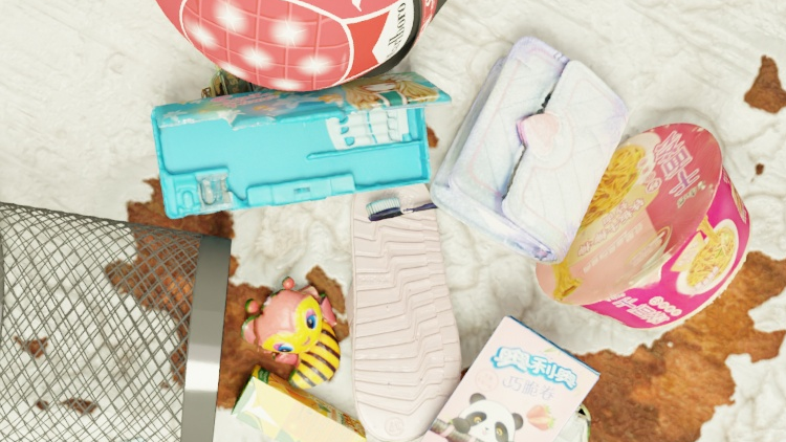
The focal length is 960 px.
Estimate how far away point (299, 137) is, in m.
0.715
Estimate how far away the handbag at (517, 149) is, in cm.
80.7
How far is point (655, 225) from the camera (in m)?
0.756
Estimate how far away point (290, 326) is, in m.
0.842
